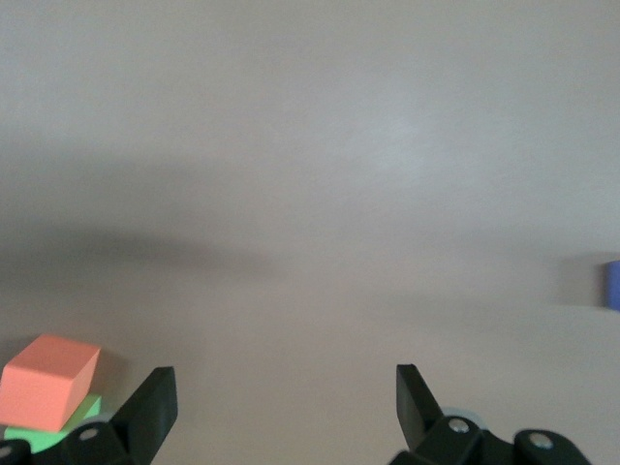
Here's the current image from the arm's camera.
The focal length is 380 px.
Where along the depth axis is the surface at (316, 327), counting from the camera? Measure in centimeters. 43.7 centimeters
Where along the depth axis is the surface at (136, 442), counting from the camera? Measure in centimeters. 11.5 centimeters
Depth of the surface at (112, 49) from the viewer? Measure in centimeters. 35.4 centimeters
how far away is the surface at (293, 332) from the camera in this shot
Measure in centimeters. 43.4 centimeters
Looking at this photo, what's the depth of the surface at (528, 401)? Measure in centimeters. 49.7 centimeters
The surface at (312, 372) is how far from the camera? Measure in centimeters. 44.8 centimeters
